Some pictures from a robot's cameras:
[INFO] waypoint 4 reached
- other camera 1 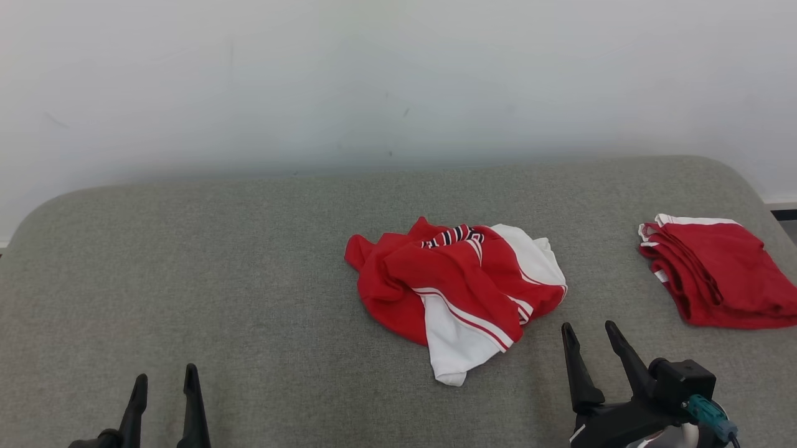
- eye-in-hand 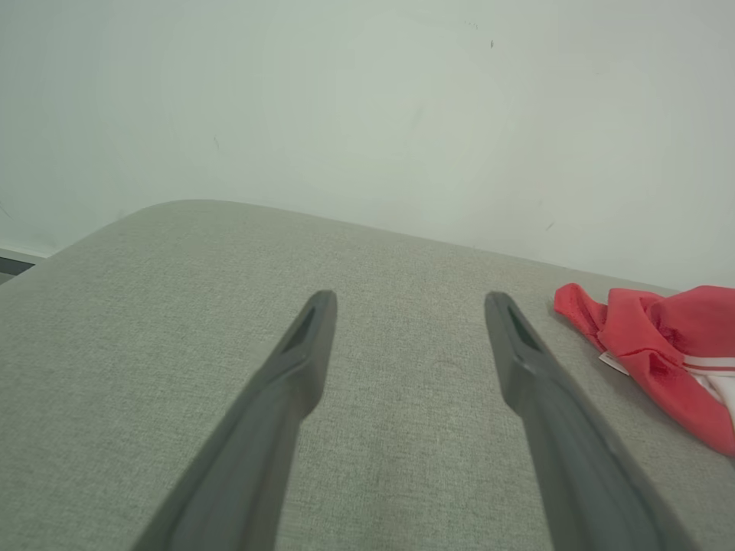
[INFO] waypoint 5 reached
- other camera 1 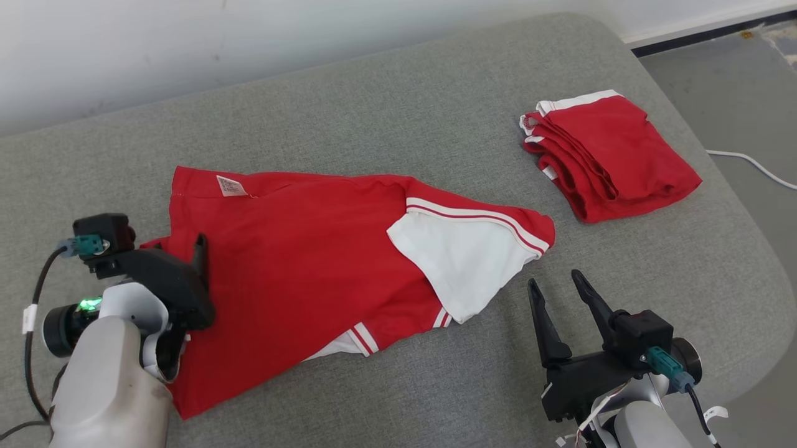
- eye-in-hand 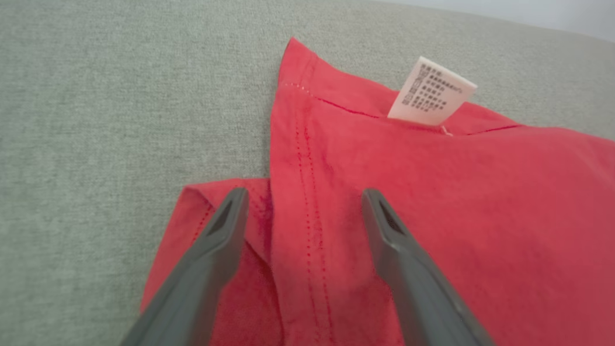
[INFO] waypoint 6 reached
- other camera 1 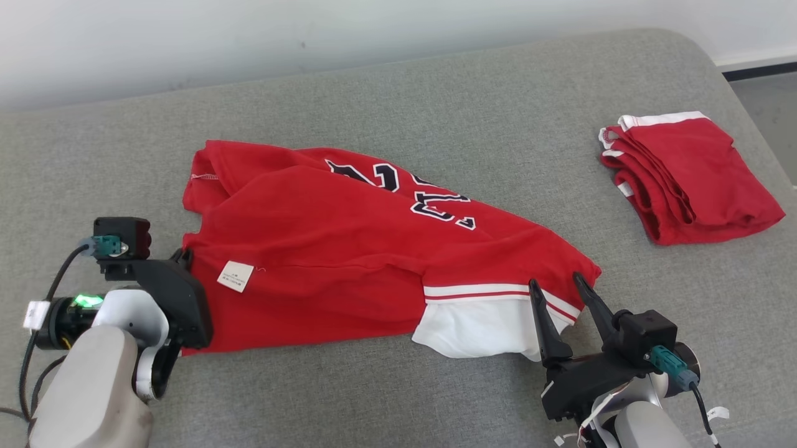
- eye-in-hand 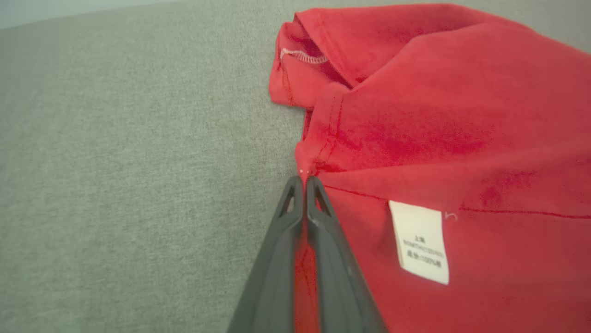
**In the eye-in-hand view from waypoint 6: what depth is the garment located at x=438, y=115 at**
11.9 cm

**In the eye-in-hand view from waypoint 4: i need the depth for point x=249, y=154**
63.0 cm

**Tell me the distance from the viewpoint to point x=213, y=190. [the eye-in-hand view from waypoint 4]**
66.6 cm

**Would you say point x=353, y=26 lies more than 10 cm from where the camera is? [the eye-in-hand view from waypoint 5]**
yes

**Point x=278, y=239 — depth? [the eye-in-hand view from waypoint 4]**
40.1 cm

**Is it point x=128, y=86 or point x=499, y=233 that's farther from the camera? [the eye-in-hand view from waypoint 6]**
point x=128, y=86

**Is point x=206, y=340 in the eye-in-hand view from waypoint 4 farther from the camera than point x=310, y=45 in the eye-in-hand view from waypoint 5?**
yes

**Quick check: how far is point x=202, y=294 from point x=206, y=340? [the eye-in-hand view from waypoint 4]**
5.5 cm

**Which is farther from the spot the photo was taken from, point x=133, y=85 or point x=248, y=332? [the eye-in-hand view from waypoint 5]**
point x=133, y=85

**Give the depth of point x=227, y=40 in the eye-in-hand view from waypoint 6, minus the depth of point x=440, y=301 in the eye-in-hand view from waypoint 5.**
11.2 cm

